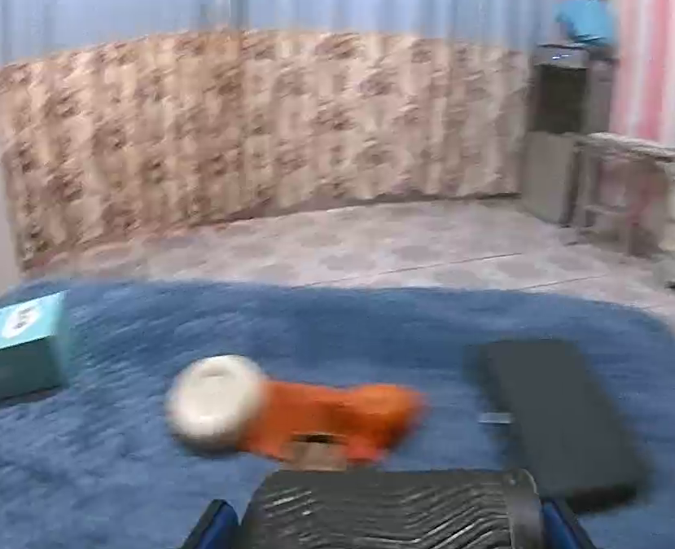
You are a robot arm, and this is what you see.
<question>What's the distance to the surface at column 609, row 50 from the camera position?</question>
<answer>7.6 ft.</answer>
<question>Nearer to camera: the surface at column 155, row 537, or the surface at column 483, row 207?</question>
<answer>The surface at column 155, row 537.</answer>
<question>Determine whether the surface at column 385, row 104 is located at a distance greater than 20 ft from the camera. (yes/no)</question>
<answer>No.</answer>
<question>Which of these two is further from the camera: the surface at column 423, row 186, the surface at column 166, row 237?</question>
<answer>The surface at column 423, row 186.</answer>
<question>depth from camera for the surface at column 188, row 28</question>
<answer>6.7 ft.</answer>
<question>How much distance lies between the surface at column 483, row 207 and the surface at column 385, row 104, point to point?</question>
<answer>2.7 ft.</answer>
